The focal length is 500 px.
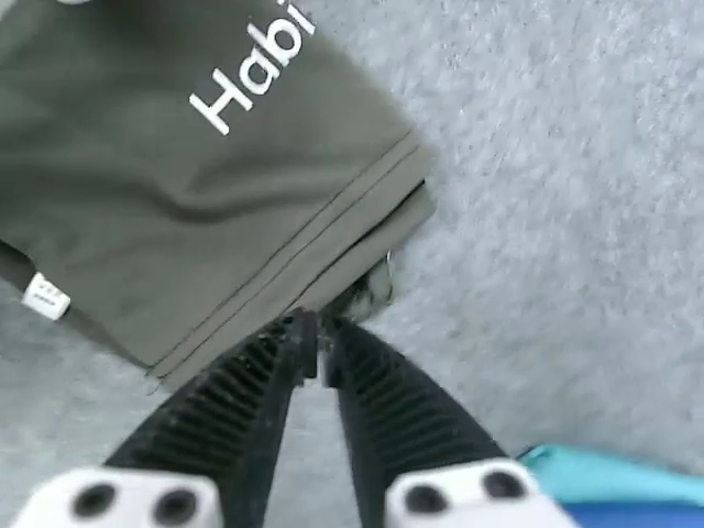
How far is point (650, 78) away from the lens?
0.23 metres

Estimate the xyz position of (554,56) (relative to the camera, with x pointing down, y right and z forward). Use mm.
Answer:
(-88, 92, 221)

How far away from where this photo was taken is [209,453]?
0.09 metres

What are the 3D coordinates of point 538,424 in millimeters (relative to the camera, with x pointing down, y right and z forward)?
(90, 104, 270)

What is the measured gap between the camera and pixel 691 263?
25.8 cm

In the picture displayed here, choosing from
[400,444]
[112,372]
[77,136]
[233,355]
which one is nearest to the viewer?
[400,444]

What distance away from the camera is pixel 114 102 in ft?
0.67

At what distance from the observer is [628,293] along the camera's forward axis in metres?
0.26

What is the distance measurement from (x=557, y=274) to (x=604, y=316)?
3.7cm

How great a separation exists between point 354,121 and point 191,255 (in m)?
0.09

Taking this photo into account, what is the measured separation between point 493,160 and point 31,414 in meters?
0.25

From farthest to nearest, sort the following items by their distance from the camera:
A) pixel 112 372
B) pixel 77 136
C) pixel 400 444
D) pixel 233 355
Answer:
pixel 112 372, pixel 77 136, pixel 233 355, pixel 400 444

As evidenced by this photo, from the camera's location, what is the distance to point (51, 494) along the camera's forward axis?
0.235 ft

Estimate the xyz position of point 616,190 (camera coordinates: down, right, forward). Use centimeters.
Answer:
(-3.2, 13.0, 24.2)

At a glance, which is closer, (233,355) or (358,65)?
(233,355)

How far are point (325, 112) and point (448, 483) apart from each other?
17.1cm

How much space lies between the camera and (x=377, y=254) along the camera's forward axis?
0.767 ft

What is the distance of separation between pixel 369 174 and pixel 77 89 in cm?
12.4

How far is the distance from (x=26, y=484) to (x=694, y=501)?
35.2 centimetres

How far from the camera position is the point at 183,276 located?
22.6 centimetres

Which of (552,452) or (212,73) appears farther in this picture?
(552,452)

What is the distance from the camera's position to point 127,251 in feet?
0.72

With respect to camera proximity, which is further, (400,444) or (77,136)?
(77,136)
